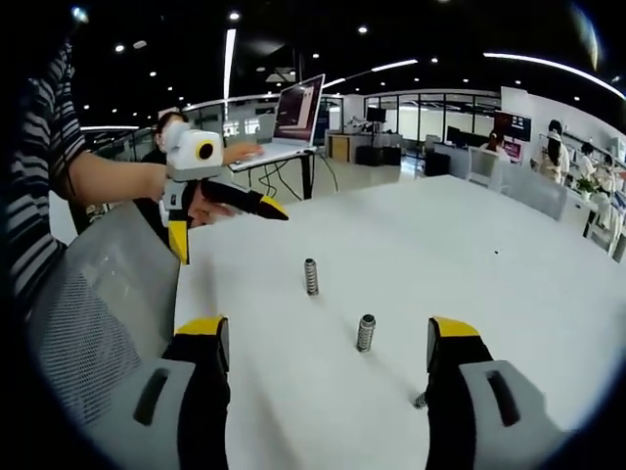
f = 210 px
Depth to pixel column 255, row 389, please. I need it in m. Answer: 0.159 metres
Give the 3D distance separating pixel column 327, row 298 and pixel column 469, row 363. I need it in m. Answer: 0.237 metres
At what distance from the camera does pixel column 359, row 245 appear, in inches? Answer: 15.7 inches
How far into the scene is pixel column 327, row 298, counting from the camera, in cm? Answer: 28.0 centimetres
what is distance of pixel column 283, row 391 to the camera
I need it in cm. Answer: 15.9 centimetres
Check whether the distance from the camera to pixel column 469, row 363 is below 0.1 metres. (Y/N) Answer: Y
